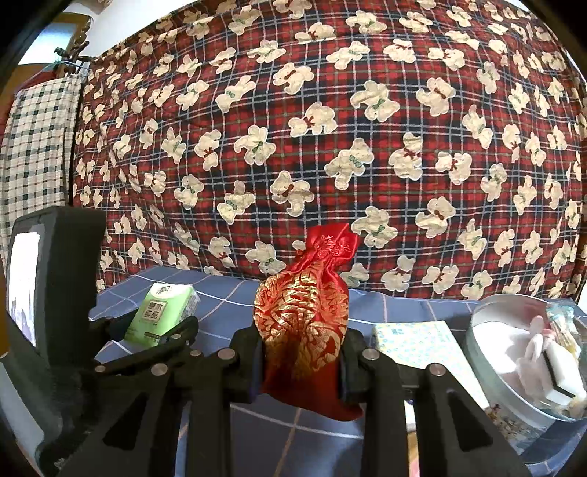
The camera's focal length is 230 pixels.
Q: In this photo, does point (248, 78) lie less than 30 inches from the point the shot was taken from? (yes/no)
A: Yes
Q: What depth would a depth sensor at the camera report for point (196, 274)? A rough figure will do. Write numbers in words.
A: Nineteen inches
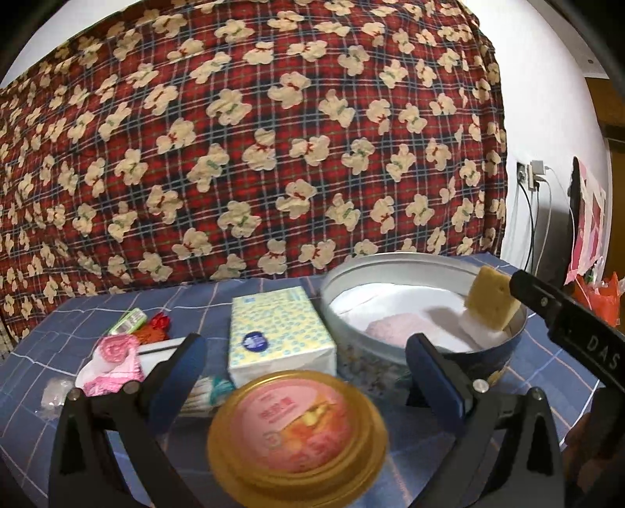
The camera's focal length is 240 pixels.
Q: In this photo, does point (177, 254) lie less than 8 inches from the point the shot was taken from? (yes/no)
A: No
Q: What depth would a depth sensor at the camera report for point (289, 353)? A rough figure will do. Write numbers in words.
A: Seven inches
